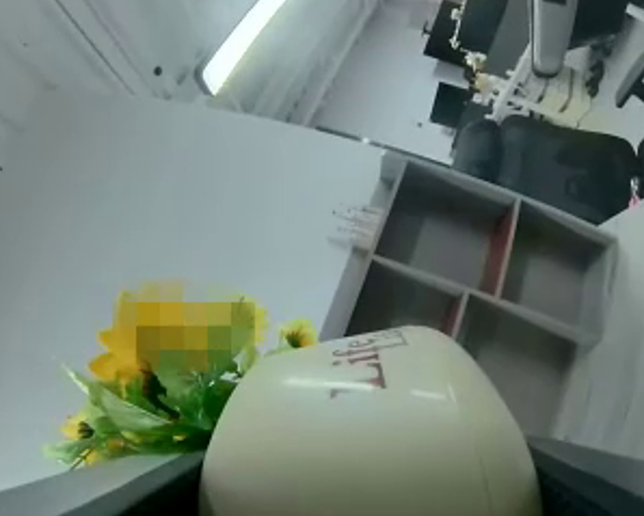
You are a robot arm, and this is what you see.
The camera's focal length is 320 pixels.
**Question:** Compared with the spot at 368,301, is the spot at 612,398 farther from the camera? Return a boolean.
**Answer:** False

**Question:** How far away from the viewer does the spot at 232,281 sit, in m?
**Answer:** 0.827 m.

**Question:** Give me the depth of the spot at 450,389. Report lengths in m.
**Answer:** 0.084 m.

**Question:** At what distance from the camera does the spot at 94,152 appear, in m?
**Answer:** 1.070 m.

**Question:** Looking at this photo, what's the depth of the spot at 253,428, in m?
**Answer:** 0.089 m.

